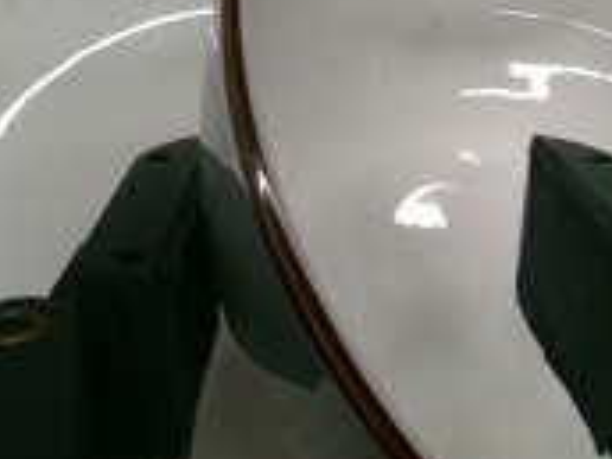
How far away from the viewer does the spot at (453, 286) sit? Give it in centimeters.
The depth is 11.8 centimeters.
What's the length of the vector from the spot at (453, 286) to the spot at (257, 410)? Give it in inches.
Roughly 1.4 inches.
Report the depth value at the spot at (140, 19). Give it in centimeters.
Approximately 14.0 centimeters.
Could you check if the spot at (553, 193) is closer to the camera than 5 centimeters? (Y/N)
N.
